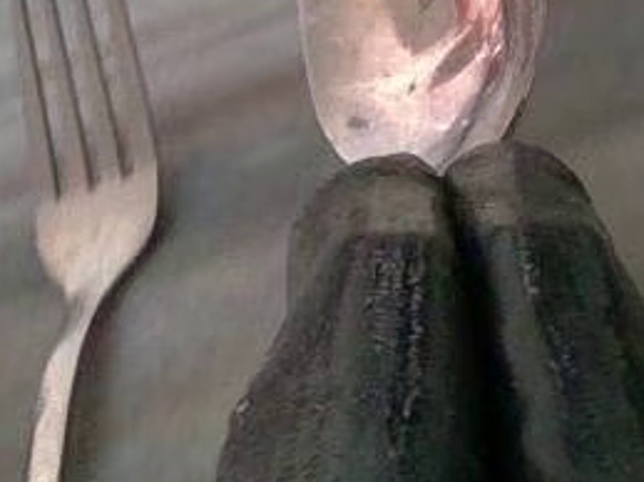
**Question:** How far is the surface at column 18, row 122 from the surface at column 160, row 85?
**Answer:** 2.8 cm.

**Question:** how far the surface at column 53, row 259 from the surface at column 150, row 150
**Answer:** 2.2 cm.

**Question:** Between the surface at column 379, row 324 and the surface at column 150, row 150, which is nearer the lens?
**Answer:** The surface at column 379, row 324.

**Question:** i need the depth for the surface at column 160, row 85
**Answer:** 17.0 cm.

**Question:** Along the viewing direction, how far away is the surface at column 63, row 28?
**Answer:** 19.2 cm.

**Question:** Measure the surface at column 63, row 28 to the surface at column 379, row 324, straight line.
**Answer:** 14.3 cm.

